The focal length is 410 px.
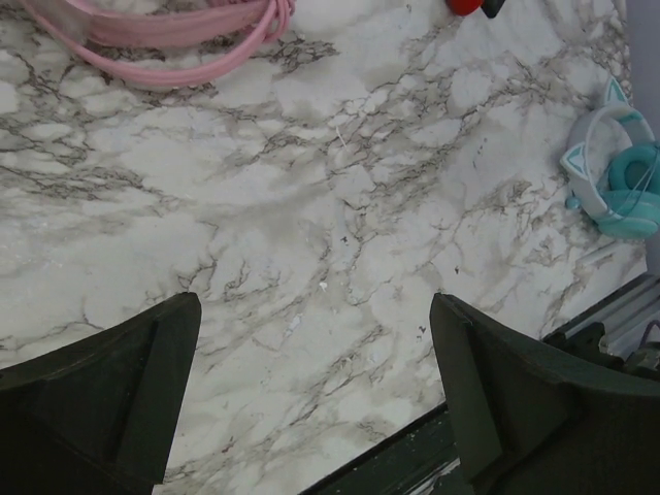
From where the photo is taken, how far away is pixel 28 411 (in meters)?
0.065

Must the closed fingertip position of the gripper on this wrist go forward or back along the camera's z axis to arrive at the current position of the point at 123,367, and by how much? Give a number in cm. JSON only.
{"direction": "back", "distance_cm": 5.5}

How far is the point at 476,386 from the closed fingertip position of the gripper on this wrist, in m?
0.065

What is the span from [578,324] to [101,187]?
627 mm

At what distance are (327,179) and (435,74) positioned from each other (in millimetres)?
179

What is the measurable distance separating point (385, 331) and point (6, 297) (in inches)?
11.96

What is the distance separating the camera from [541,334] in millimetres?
547

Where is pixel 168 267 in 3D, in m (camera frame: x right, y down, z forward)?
(-0.122, 0.011, 0.298)

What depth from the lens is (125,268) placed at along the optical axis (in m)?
0.283

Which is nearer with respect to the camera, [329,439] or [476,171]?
[329,439]

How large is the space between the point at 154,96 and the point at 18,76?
0.256 ft

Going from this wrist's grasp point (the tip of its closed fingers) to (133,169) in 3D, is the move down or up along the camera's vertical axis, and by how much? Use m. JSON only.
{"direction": "up", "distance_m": 0.077}

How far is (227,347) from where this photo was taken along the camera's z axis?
323mm

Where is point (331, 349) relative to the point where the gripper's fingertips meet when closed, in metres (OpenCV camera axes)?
(0.005, 0.070, 0.225)

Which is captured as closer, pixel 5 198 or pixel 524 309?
pixel 5 198

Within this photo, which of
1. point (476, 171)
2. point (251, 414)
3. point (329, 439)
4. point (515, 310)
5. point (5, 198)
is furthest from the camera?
point (515, 310)

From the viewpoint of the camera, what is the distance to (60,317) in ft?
0.868

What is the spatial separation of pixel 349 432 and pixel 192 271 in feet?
0.710

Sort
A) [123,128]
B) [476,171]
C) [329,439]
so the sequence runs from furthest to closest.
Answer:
[476,171]
[329,439]
[123,128]

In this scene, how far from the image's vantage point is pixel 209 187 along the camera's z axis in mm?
311

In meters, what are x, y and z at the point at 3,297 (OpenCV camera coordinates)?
(-0.206, 0.028, 0.249)

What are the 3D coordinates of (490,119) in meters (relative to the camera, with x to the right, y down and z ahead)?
(0.184, -0.157, 0.472)

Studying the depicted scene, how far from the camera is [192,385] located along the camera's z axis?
0.311 m

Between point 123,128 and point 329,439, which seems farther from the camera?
point 329,439

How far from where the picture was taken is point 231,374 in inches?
12.85

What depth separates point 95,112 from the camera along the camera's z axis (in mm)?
270

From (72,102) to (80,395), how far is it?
25.5 cm
